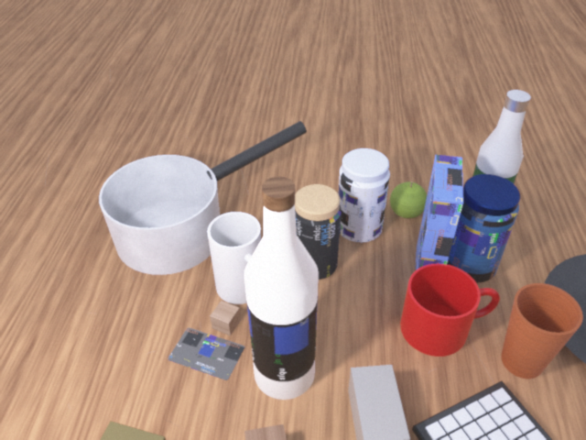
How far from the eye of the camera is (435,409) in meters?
0.660

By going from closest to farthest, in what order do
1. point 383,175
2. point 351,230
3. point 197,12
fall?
point 383,175, point 351,230, point 197,12

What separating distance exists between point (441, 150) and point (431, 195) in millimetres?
359

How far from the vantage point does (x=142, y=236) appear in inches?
30.00

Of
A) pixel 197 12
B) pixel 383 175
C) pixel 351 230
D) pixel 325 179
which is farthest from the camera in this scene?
pixel 197 12

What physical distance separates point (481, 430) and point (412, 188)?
38.1cm

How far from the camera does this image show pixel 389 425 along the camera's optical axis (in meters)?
0.592

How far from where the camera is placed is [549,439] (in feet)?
2.026

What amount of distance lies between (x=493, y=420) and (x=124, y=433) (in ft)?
1.343

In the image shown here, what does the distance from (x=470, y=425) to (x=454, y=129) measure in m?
0.629

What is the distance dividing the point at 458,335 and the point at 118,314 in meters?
0.452

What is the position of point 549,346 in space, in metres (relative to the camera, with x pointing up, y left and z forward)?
(-0.142, -0.290, 0.626)

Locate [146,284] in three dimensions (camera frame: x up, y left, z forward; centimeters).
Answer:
(-9.4, 21.3, 80.5)

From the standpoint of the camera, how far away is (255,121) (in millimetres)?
1117

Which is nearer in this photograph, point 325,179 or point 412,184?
point 412,184

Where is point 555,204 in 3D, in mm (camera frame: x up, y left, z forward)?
(25, -438, 925)

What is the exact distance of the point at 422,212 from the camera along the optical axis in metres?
0.885

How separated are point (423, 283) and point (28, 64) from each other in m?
1.070

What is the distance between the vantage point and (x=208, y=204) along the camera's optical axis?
0.788 metres

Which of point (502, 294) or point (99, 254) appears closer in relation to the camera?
point (502, 294)

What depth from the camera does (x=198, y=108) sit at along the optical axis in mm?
1154

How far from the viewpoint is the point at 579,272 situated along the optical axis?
2.624ft
